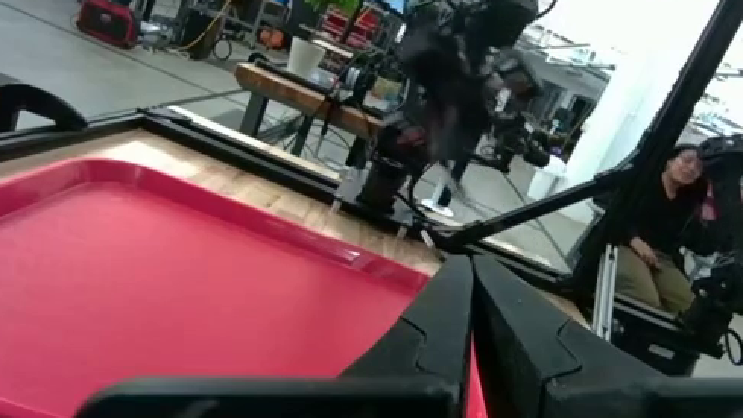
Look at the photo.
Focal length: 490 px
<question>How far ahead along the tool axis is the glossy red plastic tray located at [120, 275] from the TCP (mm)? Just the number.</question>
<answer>258</answer>
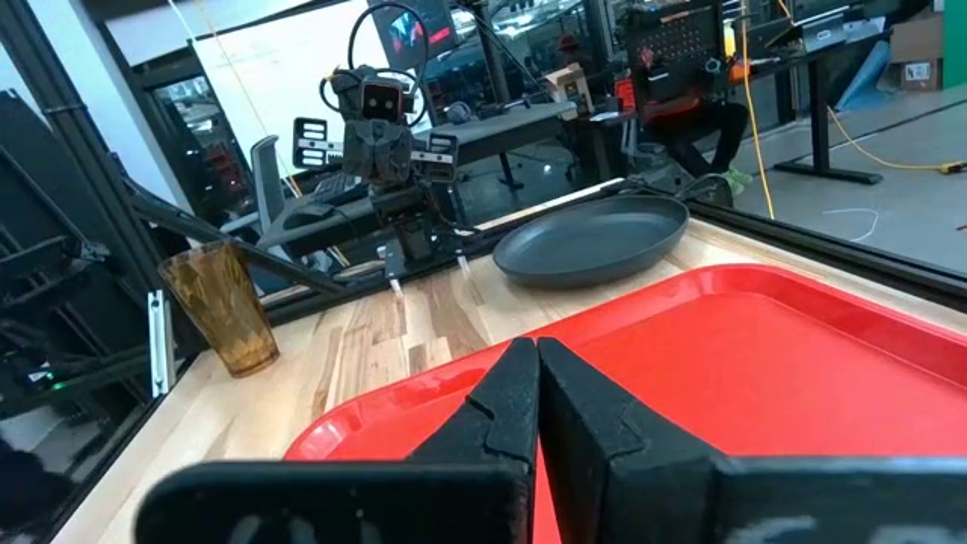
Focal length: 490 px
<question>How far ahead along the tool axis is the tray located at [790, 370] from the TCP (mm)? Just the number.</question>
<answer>205</answer>
